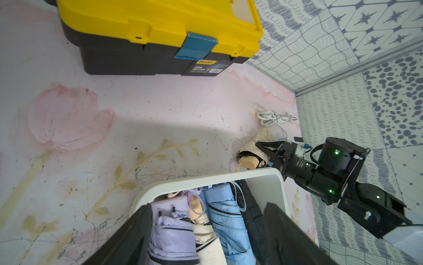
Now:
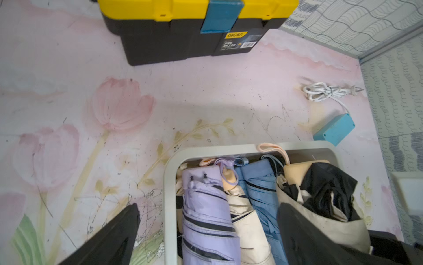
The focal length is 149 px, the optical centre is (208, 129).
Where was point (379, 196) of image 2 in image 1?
[304, 203]
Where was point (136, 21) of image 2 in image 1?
[106, 38]
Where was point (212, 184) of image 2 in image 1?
[180, 217]
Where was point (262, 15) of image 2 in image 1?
[231, 52]
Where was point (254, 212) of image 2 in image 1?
[217, 238]
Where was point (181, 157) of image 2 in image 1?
[152, 193]
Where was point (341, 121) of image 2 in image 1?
hidden
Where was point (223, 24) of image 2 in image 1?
[197, 54]
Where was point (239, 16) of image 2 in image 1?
[212, 50]
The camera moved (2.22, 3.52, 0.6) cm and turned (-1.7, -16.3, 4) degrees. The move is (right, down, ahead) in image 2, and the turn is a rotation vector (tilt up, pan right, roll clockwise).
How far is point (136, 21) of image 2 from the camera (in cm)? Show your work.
Same point in image 1: (106, 38)
Lens distortion: small, but non-square pixels can throw off triangulation
Estimated depth ~ 21.0 cm
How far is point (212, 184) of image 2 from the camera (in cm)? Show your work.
Same point in image 1: (180, 217)
Lens distortion: small, but non-square pixels can throw off triangulation
Estimated depth ~ 19.1 cm
